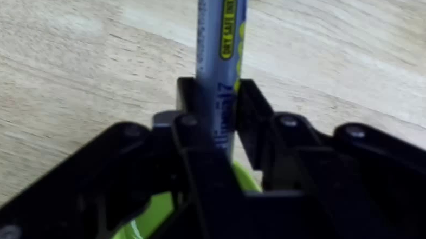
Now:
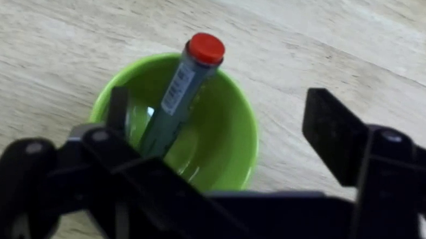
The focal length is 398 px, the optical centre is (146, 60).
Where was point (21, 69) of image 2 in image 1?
[46, 139]
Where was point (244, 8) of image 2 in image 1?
[251, 66]
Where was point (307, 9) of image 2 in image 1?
[312, 61]
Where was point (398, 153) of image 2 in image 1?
on the gripper
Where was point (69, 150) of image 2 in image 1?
on the gripper
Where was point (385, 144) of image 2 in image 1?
on the gripper
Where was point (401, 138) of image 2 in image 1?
on the gripper
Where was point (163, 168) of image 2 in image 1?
on the gripper
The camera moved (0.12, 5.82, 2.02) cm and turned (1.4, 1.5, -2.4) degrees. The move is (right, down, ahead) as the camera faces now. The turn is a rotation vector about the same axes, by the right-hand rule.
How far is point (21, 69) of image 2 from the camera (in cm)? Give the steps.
Match in image 1: (46, 139)
Lens distortion: small
With the camera's turn undone = (46, 139) rotated by (-1.4, -1.5, 2.4) degrees = (31, 145)
Shift in y = 145 - 69 = 76 px
Pixels from centre = 145 - 60 = 85 px
Depth = (focal length * move down - pixels from centre * move ahead) / shift = (398 * 5.82 - 85 * 2.02) / 76 = (2316.36 - 171.7) / 76 = 2144.66 / 76 = 28.2 cm
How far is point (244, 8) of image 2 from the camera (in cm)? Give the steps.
Match in image 1: (251, 66)
Lens distortion: small
With the camera's turn undone = (251, 66) rotated by (-1.4, -1.5, 2.4) degrees = (239, 80)
Shift in y = 80 - 8 = 72 px
Pixels from centre = 80 - 60 = 20 px
Depth = (focal length * move down - pixels from centre * move ahead) / shift = (398 * 5.82 - 20 * 2.02) / 72 = (2316.36 - 40.4) / 72 = 2275.96 / 72 = 31.6 cm
